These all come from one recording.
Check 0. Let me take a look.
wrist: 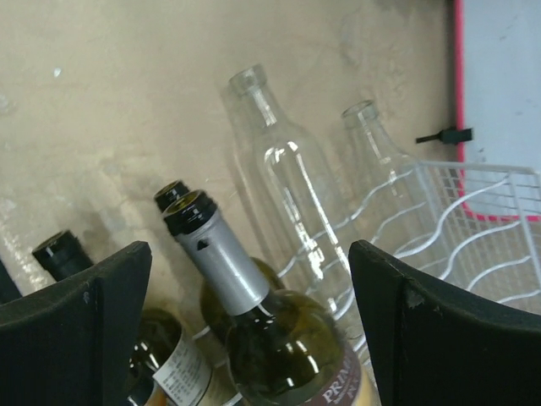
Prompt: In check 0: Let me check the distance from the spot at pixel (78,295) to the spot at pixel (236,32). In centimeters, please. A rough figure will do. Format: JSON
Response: {"estimate_cm": 29}

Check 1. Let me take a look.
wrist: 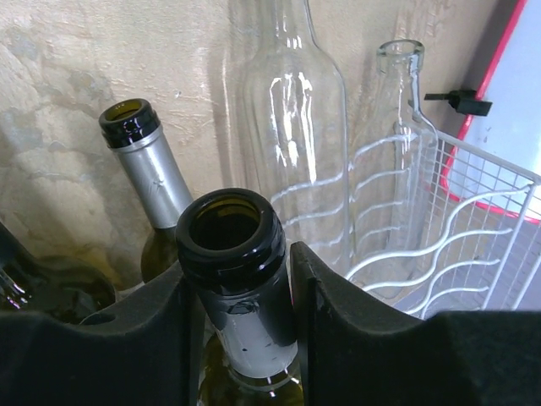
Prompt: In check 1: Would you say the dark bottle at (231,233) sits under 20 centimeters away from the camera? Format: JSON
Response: {"estimate": true}

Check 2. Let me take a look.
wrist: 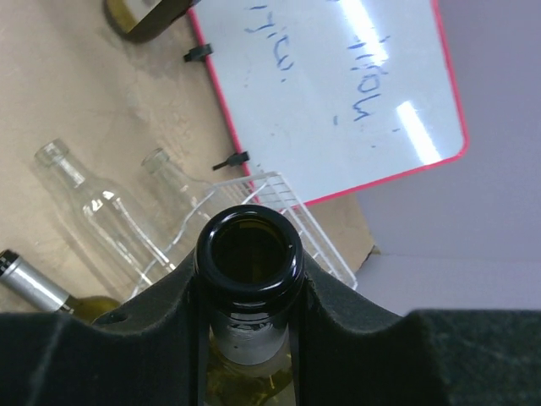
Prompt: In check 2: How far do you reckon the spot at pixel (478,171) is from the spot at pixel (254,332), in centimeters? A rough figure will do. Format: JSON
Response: {"estimate_cm": 61}

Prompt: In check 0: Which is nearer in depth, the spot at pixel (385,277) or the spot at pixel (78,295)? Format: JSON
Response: {"estimate": "spot at pixel (78,295)"}

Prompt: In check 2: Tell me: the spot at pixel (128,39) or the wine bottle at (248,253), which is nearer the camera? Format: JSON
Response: {"estimate": "wine bottle at (248,253)"}

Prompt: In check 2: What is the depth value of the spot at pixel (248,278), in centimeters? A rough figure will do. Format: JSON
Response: {"estimate_cm": 13}

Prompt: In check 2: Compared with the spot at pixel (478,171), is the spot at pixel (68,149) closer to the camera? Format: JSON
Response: {"estimate": true}

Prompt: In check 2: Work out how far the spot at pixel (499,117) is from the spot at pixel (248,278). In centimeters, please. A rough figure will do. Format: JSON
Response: {"estimate_cm": 56}

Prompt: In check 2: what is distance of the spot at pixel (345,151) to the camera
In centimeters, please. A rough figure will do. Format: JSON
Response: {"estimate_cm": 51}

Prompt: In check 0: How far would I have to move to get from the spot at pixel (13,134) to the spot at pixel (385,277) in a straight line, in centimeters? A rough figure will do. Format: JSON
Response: {"estimate_cm": 29}

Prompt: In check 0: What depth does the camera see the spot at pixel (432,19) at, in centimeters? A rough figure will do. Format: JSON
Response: {"estimate_cm": 40}

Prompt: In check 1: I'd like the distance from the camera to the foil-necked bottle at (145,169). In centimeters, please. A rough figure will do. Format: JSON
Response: {"estimate_cm": 19}

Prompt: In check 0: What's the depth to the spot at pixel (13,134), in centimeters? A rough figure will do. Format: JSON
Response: {"estimate_cm": 27}

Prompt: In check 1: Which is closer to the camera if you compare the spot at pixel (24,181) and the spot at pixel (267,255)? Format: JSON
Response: {"estimate": "spot at pixel (267,255)"}

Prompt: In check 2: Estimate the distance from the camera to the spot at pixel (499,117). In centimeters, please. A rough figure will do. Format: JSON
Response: {"estimate_cm": 55}

